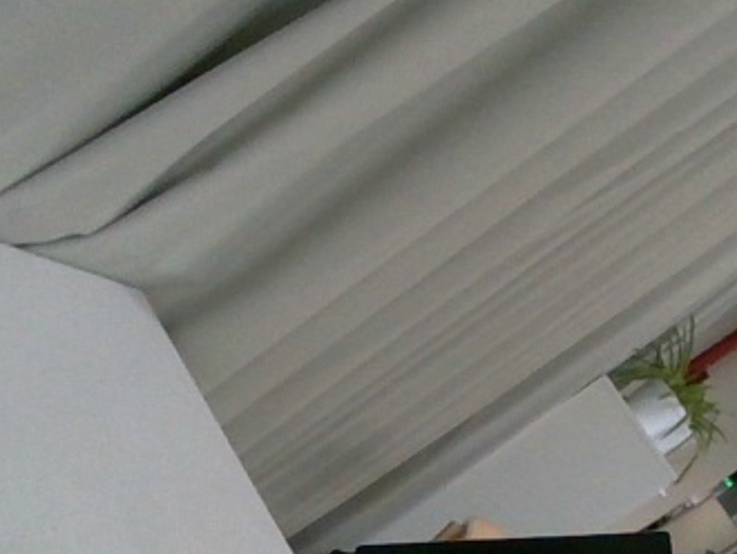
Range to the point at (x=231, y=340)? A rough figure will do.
1.06 metres
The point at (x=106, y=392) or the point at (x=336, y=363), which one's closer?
the point at (x=106, y=392)
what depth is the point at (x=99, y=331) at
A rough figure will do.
0.87 metres
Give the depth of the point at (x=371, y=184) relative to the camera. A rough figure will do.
1.00 metres
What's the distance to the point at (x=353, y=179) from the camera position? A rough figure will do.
0.99 metres
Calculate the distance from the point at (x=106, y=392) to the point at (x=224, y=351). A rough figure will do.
0.28 metres
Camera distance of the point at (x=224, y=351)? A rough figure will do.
1.07 metres
